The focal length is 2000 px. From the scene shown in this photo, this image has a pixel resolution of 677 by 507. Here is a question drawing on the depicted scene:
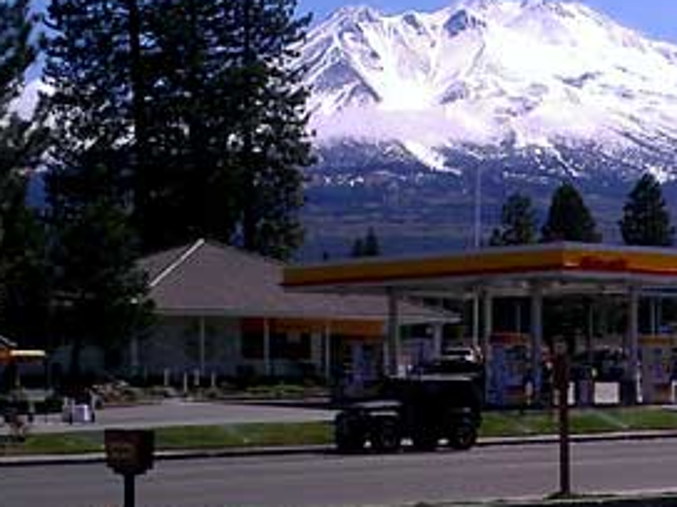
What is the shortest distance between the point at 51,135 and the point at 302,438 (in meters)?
31.1

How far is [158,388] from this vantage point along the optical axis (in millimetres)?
66609

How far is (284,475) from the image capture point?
31749 millimetres

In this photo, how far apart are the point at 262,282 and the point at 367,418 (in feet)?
125

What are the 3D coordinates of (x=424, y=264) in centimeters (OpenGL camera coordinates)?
(262, -34, -6111)

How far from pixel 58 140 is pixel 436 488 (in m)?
53.7

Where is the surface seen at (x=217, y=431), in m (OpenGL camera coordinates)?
(-2.56, -3.78, -42.66)

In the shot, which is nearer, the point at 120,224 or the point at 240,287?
the point at 120,224

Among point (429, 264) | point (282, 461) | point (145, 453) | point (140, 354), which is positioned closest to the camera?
point (145, 453)

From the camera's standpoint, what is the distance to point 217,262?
257ft

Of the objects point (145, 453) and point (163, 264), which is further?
point (163, 264)

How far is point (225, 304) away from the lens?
240ft

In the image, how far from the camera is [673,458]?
118 feet

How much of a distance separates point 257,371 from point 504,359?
746 inches

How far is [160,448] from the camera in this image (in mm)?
39898

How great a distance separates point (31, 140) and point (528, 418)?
84.4 feet

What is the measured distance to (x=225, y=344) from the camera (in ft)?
246

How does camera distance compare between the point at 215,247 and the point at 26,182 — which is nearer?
the point at 26,182

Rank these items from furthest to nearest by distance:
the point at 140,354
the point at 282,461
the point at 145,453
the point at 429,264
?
the point at 140,354 → the point at 429,264 → the point at 282,461 → the point at 145,453

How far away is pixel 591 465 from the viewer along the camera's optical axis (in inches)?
1324

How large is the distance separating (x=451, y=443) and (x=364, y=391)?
18.1 m

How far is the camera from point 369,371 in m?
64.0

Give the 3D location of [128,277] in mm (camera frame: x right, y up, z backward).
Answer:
(-6683, -755, -64140)
